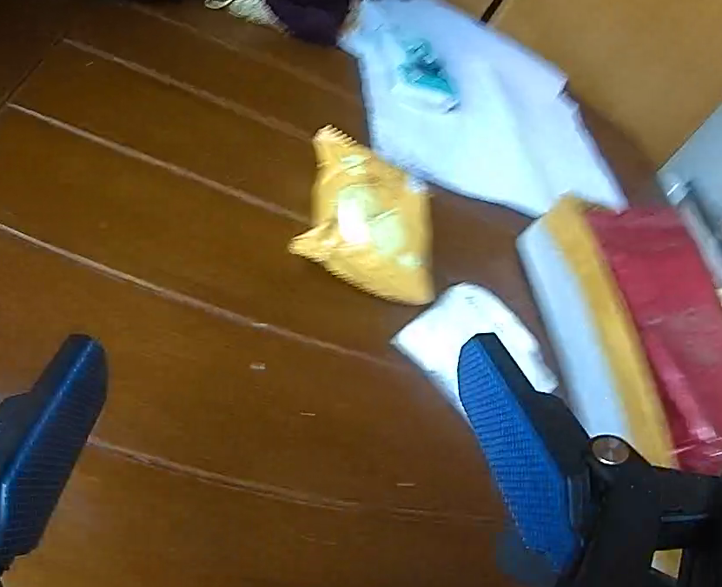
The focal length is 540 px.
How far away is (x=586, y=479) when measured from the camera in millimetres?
76

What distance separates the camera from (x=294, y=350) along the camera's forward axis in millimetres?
206

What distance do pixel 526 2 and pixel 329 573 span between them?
2.061ft

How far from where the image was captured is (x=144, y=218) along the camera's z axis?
20.0 cm

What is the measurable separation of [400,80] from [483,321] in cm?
19.0

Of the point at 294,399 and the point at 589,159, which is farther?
the point at 589,159

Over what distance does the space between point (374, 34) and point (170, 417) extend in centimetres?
34.3

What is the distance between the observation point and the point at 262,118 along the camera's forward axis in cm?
27.5

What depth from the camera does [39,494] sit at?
0.071 m

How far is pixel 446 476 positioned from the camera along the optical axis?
210mm

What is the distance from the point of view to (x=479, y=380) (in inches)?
4.40

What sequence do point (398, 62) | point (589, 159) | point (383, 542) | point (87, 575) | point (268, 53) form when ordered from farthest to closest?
point (589, 159) → point (398, 62) → point (268, 53) → point (383, 542) → point (87, 575)

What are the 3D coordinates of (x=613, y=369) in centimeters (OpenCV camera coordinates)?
(13.1, 4.3, 25.5)

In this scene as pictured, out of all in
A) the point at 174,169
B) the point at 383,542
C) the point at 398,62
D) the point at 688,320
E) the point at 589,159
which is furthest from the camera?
the point at 589,159

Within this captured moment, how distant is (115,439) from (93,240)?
0.253ft

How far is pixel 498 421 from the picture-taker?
3.99 inches

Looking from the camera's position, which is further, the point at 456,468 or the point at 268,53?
the point at 268,53

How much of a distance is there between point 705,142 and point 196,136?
1.783 metres

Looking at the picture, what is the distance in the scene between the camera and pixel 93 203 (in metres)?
0.190

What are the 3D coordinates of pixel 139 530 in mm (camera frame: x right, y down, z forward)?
(-62, 74, 140)

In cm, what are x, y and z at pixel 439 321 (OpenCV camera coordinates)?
(3.7, 1.4, 24.9)

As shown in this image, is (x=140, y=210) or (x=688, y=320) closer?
(x=140, y=210)

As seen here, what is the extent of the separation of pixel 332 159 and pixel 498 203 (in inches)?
5.86
